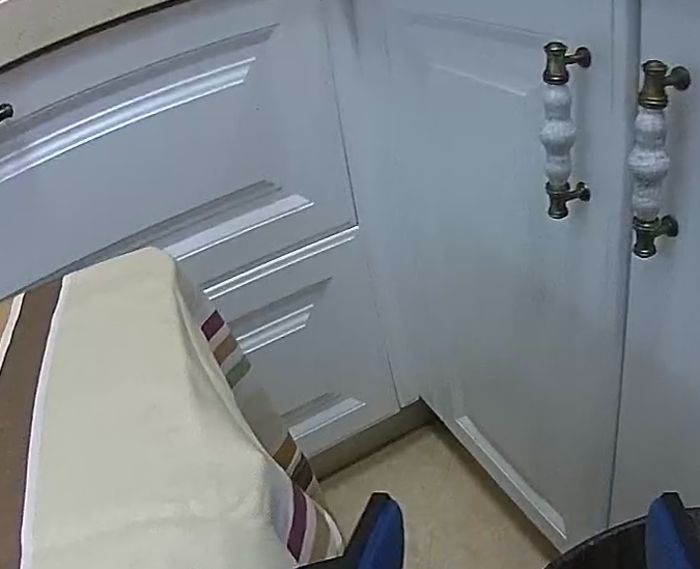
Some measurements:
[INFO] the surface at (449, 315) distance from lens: 707 mm
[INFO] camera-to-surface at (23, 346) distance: 313 mm
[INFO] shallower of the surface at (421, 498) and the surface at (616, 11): the surface at (616, 11)
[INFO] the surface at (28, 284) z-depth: 621 mm
